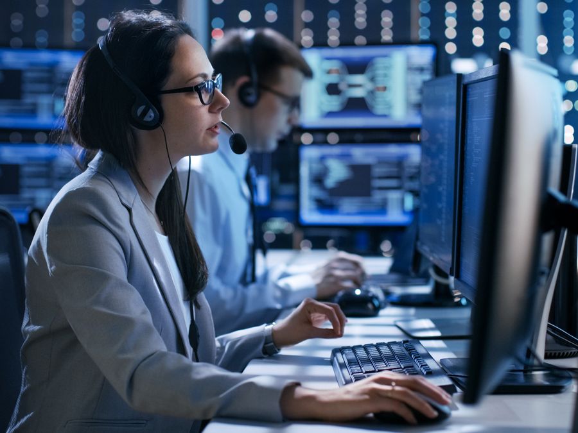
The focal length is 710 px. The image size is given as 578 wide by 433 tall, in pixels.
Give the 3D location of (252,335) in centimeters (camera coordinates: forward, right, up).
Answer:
(131, -7, -22)

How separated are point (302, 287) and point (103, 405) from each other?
909mm

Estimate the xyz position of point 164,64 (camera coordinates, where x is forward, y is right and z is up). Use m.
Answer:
(1.22, -0.22, 0.26)

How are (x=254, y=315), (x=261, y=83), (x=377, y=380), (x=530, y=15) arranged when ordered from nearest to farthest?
1. (x=377, y=380)
2. (x=254, y=315)
3. (x=261, y=83)
4. (x=530, y=15)

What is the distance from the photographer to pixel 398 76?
8.40 ft

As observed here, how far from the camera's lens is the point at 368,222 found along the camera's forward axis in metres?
2.50

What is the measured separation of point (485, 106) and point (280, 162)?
7.34ft

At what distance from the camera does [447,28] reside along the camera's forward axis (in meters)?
3.75

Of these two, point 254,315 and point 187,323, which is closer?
point 187,323

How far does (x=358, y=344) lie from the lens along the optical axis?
1.28 m

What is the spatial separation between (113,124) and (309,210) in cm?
137

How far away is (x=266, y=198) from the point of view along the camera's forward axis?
2.86 m

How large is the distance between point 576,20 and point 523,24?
393mm

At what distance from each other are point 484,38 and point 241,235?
2181 mm

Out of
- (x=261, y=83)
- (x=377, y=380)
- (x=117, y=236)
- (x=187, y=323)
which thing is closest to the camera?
(x=377, y=380)

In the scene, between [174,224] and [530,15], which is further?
[530,15]

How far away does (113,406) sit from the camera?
1.04 metres

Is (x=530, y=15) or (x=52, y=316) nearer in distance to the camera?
(x=52, y=316)

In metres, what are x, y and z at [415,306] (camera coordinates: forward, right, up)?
(1.86, 0.33, -0.24)

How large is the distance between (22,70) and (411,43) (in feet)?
4.85

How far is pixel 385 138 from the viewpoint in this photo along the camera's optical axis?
259cm

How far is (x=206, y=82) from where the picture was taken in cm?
124

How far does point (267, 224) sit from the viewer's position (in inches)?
129
